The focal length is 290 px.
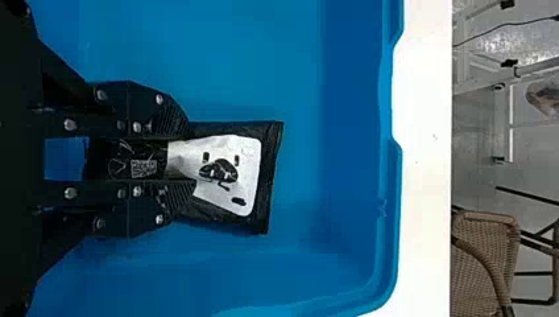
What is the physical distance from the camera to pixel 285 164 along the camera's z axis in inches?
9.92

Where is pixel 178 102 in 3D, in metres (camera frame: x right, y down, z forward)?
(-0.078, -0.041, 0.211)

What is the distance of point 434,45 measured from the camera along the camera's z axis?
0.359 m

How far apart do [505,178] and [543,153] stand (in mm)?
562

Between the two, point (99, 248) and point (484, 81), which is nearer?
point (99, 248)

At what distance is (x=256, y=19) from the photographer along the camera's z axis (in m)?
0.241

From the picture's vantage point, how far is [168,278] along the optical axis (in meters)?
0.189

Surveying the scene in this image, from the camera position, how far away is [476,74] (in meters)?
1.771

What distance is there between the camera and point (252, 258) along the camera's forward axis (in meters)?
0.227

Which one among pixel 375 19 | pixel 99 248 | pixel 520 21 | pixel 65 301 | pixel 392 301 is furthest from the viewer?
pixel 520 21

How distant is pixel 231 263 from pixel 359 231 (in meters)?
0.102

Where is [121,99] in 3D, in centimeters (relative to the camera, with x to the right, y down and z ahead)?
(-7.8, -2.8, 13.6)

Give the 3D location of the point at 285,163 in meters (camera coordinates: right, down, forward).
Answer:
(0.001, 0.005, 0.252)

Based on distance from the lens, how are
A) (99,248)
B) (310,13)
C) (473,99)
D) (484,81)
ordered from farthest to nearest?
(473,99) → (484,81) → (310,13) → (99,248)

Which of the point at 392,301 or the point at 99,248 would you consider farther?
the point at 392,301

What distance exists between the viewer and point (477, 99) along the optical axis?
1.724 metres

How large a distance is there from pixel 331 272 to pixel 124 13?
24.2cm

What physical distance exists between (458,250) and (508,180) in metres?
1.300

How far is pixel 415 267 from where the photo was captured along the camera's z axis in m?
0.333

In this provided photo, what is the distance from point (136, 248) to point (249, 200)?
8.7 cm

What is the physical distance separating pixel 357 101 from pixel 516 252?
1.222 metres

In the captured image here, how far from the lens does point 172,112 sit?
0.542ft
